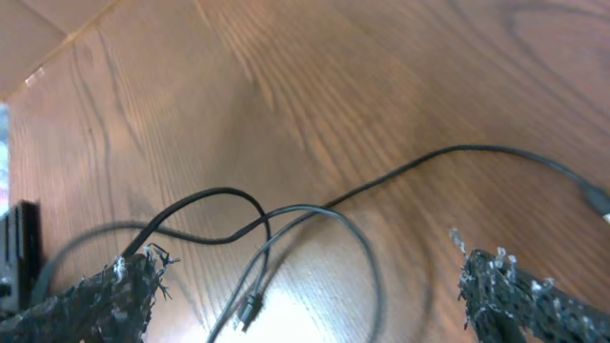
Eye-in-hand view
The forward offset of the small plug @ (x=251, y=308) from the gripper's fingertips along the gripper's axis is 13.5 centimetres.
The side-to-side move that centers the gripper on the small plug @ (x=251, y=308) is 4.8 centimetres to the left.
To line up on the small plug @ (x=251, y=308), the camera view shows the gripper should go down.
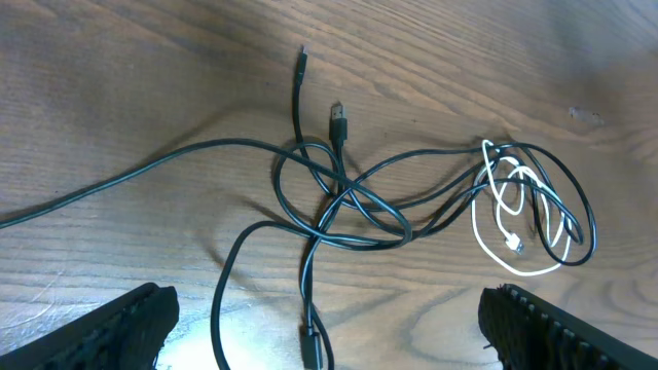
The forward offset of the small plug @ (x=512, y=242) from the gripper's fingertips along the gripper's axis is 24.0 centimetres.
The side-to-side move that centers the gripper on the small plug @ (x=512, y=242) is 20.5 centimetres to the right.
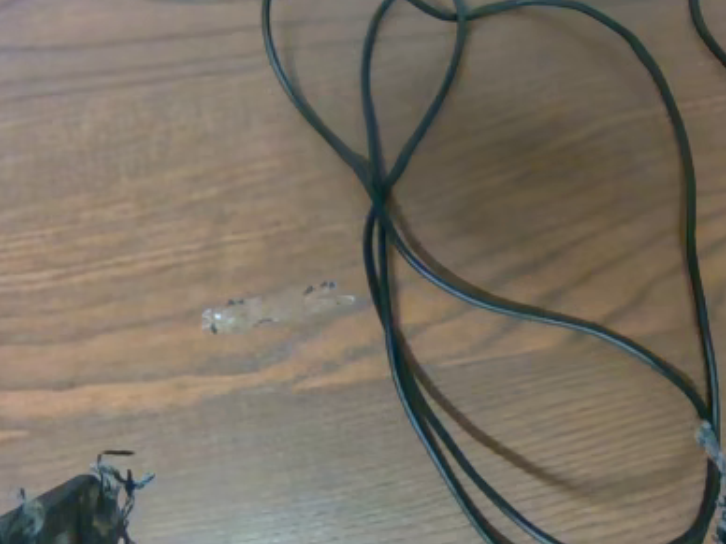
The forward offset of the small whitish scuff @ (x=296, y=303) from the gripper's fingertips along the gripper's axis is 22.3 centimetres.
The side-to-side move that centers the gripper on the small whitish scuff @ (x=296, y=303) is 5.9 centimetres to the left.
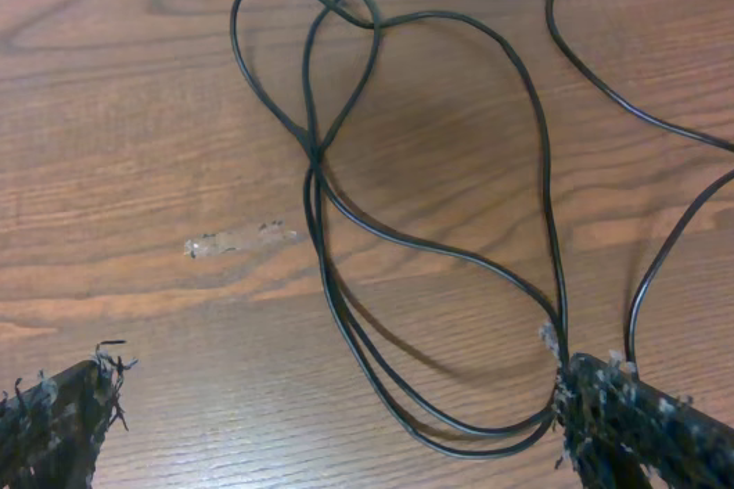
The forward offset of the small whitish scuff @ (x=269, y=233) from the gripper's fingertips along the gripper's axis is 22.4 centimetres.
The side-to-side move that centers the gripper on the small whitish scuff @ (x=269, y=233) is 4.2 centimetres to the left.
